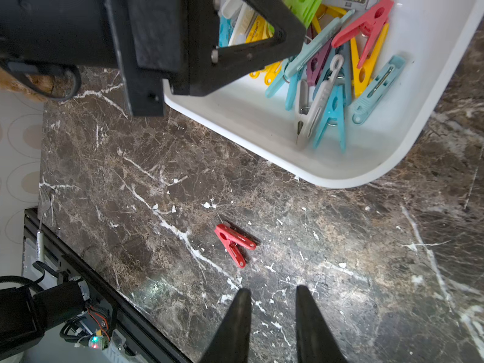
Is the gripper going to be short of the red clothespin located at x=369, y=24 even after moving 20cm in the direction it points? Format: JSON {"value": false}
On which side, left or right, of the fingers is the red clothespin located at x=369, y=24? Format: JSON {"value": "right"}
Please tell me if, in the camera image, the end effector must shift up or down to be aimed at the red clothespin located at x=369, y=24. Format: JSON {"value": "up"}
